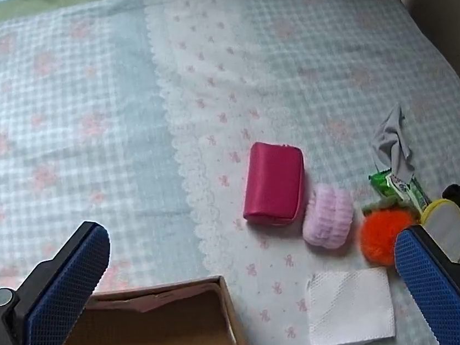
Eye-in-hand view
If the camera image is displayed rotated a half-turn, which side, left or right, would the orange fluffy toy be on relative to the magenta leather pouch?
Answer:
Left
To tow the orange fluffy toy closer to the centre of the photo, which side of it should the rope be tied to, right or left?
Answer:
Left
